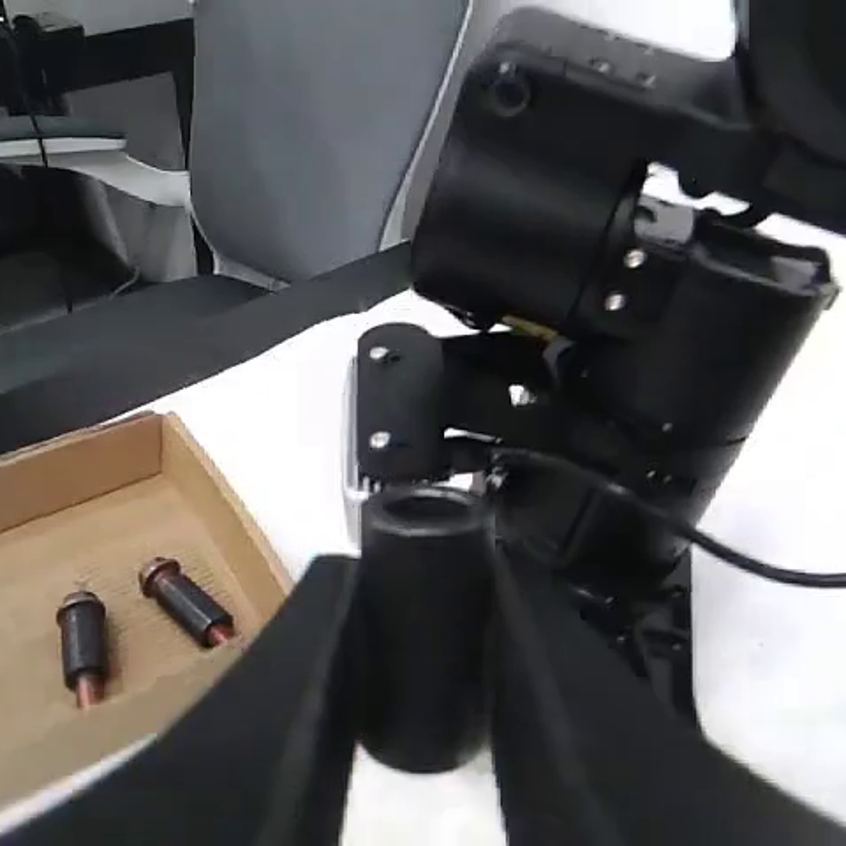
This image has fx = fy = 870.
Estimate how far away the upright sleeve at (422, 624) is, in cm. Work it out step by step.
True size ≈ 3.5 cm
Edges: (422, 487), (422, 772)
Apparent size = 772 - 487 = 285 px
Depth = focal length · true size / apparent size = 870 · 3.5 / 285 = 10.7 cm
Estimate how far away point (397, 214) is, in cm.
92.6
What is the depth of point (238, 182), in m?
1.118
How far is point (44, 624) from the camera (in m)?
0.392
